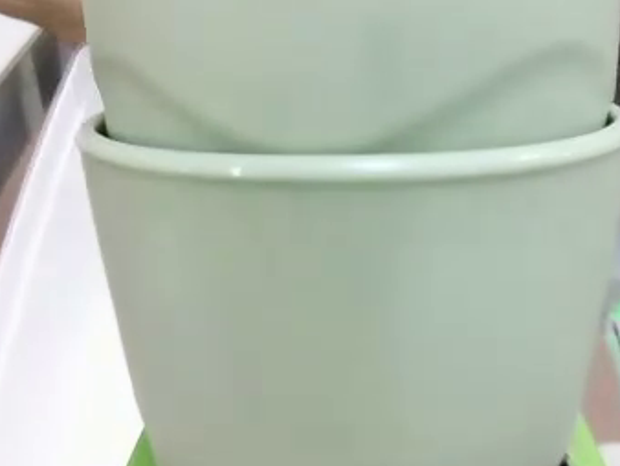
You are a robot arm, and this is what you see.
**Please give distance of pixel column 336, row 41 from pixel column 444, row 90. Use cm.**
1.2 cm.

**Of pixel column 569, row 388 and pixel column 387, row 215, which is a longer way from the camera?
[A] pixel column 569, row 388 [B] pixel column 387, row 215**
A

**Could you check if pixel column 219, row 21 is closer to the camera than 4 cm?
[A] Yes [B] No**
B

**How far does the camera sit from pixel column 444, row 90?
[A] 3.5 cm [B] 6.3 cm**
B

